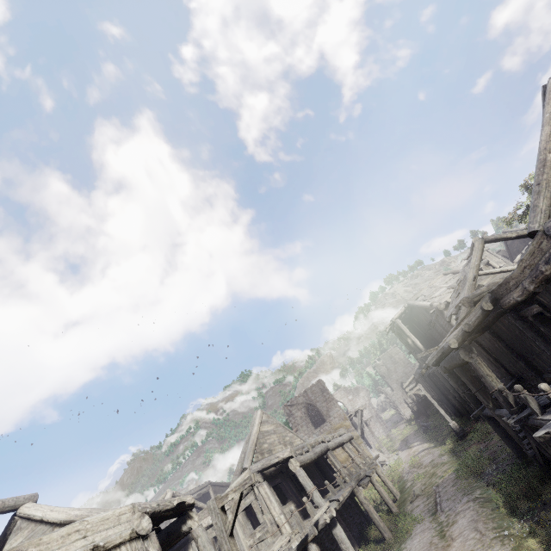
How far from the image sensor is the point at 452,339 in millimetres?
9672

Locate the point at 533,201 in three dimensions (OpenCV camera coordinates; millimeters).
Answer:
(6442, -1839, 6883)

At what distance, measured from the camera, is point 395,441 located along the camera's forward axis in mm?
40000

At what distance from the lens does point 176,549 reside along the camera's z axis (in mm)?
14070

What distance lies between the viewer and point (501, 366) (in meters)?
12.9

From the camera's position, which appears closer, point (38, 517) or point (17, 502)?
point (38, 517)

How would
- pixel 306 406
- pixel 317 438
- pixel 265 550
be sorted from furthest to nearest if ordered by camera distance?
pixel 306 406 > pixel 317 438 > pixel 265 550

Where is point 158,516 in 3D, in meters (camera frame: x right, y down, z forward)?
(-3.58, 7.41, 8.45)

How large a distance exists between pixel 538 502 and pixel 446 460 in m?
13.5

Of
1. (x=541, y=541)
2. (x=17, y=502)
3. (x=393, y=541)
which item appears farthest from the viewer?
(x=393, y=541)

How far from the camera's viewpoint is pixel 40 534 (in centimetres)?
882

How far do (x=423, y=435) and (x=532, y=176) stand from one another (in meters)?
29.5

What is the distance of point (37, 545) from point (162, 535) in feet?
15.3

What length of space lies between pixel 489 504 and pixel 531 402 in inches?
229

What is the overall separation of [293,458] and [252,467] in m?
2.25

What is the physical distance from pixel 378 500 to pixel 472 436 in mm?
10302

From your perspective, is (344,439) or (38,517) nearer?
(38,517)

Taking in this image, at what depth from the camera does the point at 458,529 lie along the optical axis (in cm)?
974

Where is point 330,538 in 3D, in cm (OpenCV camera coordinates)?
(277, 1331, 1395)

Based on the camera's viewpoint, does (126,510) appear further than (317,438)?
No

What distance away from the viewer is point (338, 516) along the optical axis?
15.4 meters

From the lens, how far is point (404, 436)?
39281 millimetres

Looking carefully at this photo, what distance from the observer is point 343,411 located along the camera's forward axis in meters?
33.6
